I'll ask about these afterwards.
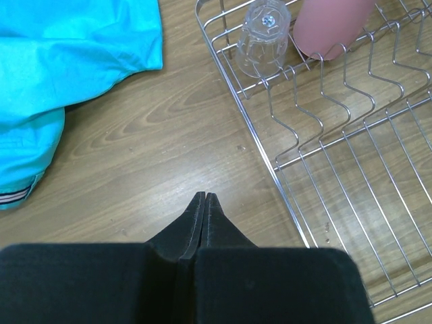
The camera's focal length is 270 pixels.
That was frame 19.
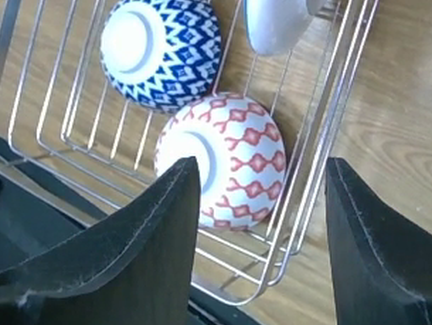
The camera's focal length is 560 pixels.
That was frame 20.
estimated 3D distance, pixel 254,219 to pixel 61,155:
26.2 cm.
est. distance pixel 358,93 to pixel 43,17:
38.0 cm.
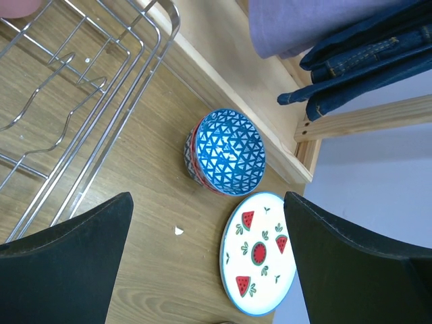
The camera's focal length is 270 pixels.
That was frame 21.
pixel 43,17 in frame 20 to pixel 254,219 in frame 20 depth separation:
18.2 cm.
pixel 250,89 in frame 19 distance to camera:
36.7 cm.
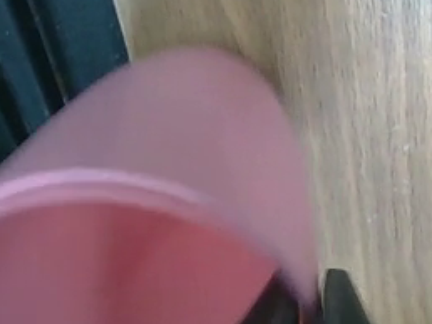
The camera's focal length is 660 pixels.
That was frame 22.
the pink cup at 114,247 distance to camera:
19.1 cm.
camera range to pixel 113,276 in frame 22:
18.8 cm.
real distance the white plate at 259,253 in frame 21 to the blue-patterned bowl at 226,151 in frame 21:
19.6 cm.
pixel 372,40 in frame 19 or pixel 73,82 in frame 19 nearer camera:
Pixel 73,82 in frame 19.
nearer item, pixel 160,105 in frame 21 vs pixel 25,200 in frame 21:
Pixel 25,200 in frame 21.
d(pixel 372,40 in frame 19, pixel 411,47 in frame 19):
5.5 cm.
